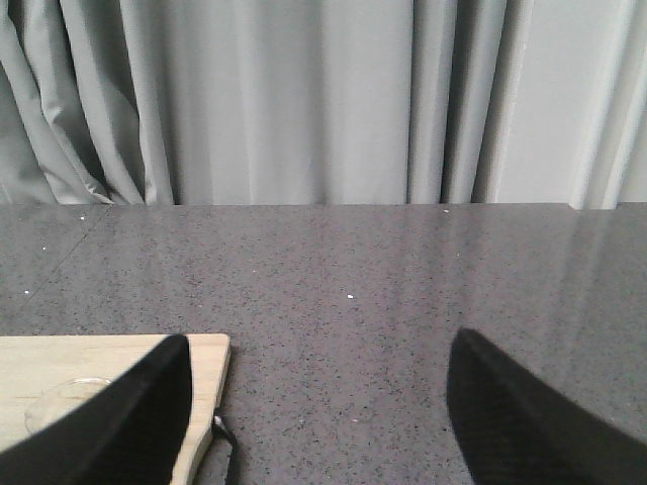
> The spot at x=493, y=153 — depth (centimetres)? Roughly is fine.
approx. 72 centimetres
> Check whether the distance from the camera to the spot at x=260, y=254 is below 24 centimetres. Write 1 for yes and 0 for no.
0
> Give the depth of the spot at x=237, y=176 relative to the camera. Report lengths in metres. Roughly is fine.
approx. 0.73 metres
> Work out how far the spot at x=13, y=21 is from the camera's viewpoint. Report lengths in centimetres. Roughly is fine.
approx. 60 centimetres
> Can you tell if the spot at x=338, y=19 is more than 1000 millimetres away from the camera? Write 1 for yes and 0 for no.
0
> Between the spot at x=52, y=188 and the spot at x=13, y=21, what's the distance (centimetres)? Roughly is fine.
approx. 23 centimetres
